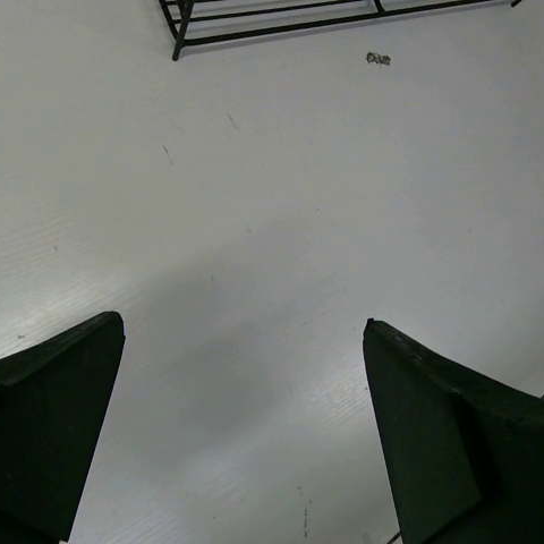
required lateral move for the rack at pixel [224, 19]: left
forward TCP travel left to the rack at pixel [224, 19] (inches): 13.0
